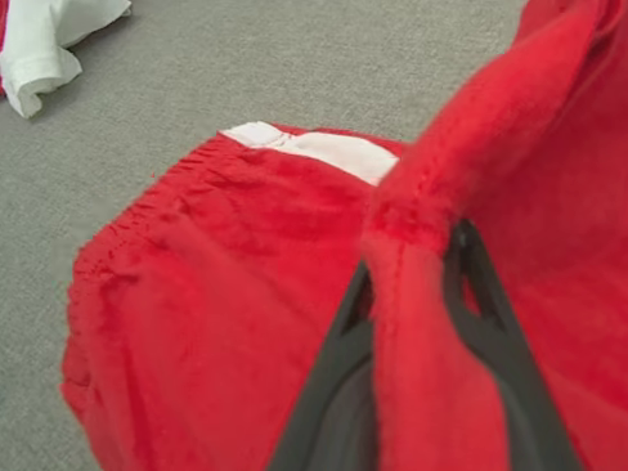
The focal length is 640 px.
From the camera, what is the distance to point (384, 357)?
7.5 centimetres

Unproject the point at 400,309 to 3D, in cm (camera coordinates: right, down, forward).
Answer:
(1.1, 0.9, 7.7)

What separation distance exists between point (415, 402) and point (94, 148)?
0.309 metres

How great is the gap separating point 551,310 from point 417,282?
0.049 metres

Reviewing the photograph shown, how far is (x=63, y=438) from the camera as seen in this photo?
23.5cm

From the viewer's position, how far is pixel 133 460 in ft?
0.534

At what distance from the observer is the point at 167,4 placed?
0.445m

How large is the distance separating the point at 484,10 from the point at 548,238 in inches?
8.12

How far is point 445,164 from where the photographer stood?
92mm

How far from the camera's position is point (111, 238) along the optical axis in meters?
0.196

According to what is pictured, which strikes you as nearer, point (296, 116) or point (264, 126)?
point (264, 126)

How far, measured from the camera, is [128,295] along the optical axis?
0.597 feet

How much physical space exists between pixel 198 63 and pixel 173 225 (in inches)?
7.88

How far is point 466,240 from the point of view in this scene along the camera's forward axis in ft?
0.301

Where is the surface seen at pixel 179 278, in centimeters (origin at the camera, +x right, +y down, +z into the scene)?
(-3.5, 1.1, 17.7)

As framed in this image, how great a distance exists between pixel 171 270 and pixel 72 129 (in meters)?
0.226

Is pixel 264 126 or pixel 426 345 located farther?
pixel 264 126

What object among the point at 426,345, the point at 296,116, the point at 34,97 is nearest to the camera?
the point at 426,345

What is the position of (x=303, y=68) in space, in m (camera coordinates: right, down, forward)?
(-0.006, -0.083, 0.313)

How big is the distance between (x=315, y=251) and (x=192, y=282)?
0.034 m

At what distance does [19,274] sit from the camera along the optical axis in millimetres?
305

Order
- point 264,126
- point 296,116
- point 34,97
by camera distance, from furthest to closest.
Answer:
point 34,97 → point 296,116 → point 264,126
